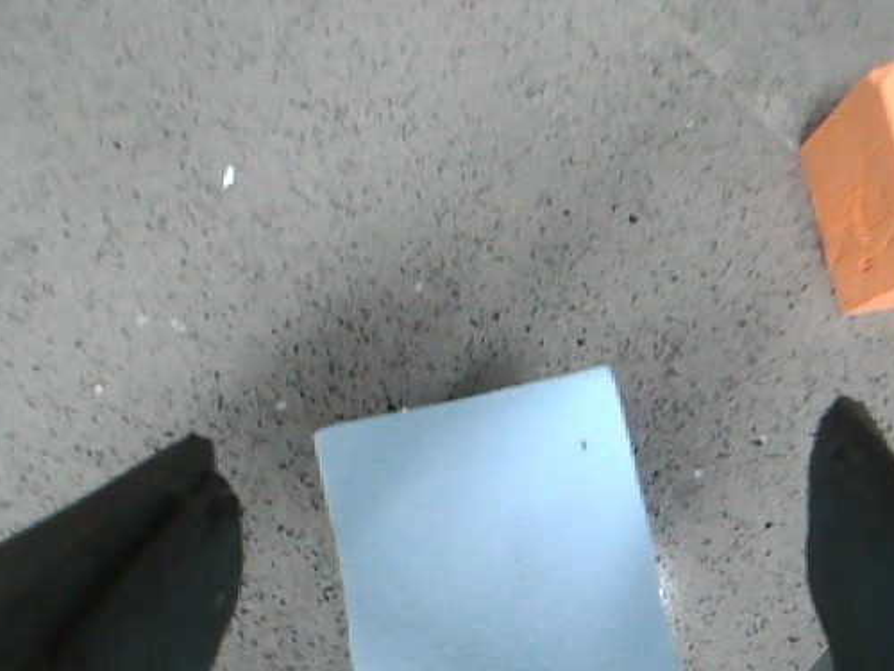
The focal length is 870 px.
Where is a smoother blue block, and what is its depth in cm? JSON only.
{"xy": [490, 521], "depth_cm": 16.0}
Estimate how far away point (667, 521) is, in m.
0.28
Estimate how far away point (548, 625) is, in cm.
15.7
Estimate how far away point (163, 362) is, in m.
0.28
